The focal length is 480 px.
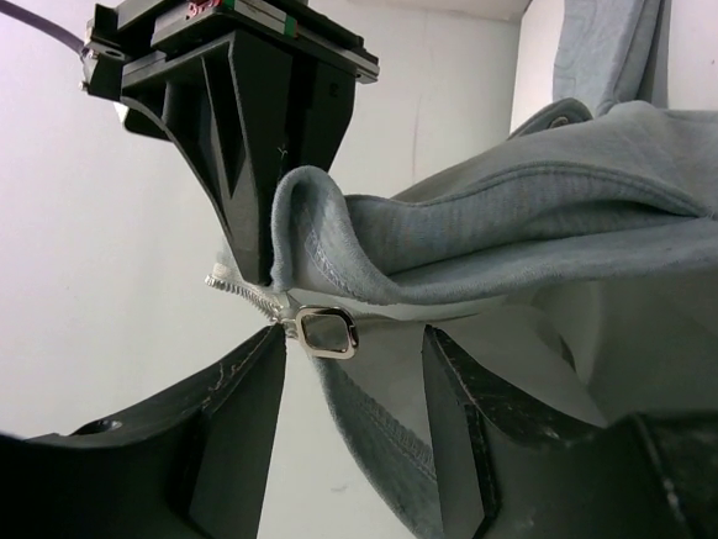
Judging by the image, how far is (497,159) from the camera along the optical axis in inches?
6.91

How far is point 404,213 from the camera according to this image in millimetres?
163

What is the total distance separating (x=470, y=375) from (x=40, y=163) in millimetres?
935

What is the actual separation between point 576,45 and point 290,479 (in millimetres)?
740

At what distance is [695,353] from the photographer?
9.92 inches

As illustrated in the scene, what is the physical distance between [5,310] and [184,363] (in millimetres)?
306

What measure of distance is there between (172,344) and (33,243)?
0.285 metres

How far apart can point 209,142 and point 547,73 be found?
1.873 feet

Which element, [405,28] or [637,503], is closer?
[637,503]

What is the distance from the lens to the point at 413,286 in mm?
157

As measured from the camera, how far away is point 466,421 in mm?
78

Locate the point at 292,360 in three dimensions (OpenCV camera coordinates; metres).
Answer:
(-0.110, 0.153, 0.811)

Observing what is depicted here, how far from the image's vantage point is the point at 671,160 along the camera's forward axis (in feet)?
0.627

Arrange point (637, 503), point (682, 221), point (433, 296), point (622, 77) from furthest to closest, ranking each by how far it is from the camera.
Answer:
point (622, 77)
point (682, 221)
point (433, 296)
point (637, 503)

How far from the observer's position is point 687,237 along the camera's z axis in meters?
0.162

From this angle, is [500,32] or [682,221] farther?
[500,32]

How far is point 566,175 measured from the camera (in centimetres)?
16.6

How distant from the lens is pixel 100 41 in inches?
7.98

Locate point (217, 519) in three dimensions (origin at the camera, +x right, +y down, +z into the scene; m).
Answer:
(-0.025, 0.044, 0.085)

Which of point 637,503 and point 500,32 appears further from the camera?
point 500,32

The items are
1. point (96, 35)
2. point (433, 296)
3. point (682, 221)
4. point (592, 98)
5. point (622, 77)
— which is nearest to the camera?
point (433, 296)

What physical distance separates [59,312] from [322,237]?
2.669ft

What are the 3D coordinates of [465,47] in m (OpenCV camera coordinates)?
(0.190, -0.395, 0.856)
